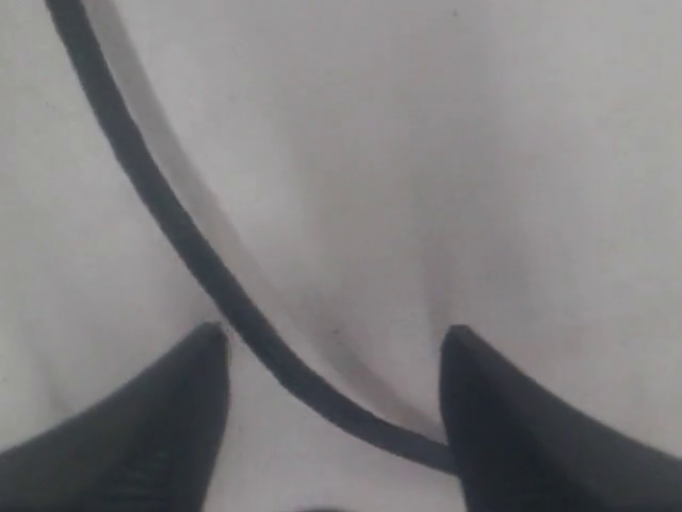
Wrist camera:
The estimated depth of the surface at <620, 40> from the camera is 13 cm.
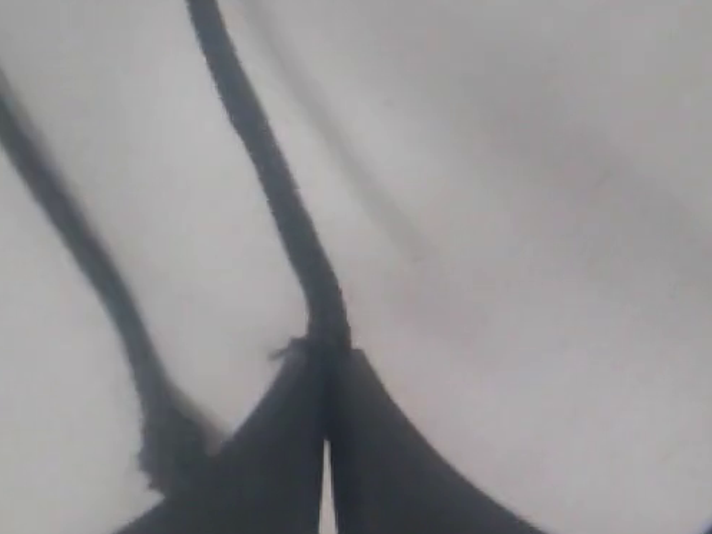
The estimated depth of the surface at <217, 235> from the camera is 13 cm.
